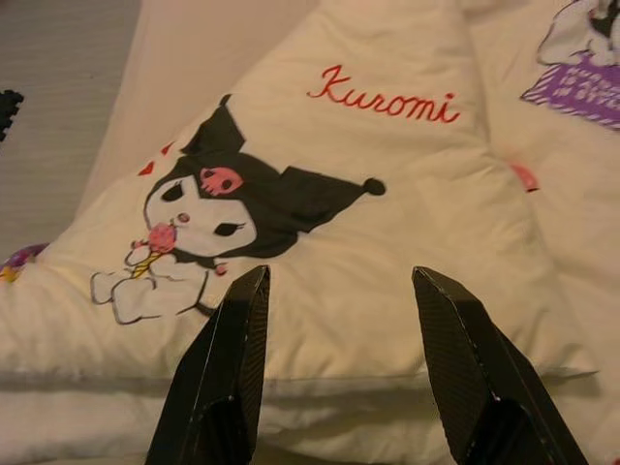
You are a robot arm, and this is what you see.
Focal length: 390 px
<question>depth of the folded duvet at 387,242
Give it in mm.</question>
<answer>It's roughly 309 mm from the lens.</answer>
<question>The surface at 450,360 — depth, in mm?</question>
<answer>Roughly 87 mm from the viewpoint.</answer>
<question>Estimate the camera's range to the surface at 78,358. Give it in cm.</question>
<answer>27.6 cm or so.</answer>
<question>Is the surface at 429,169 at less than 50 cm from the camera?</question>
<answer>yes</answer>
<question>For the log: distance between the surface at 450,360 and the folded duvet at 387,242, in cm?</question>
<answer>My estimate is 22.4 cm.</answer>
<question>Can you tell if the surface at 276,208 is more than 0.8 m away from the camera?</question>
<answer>no</answer>
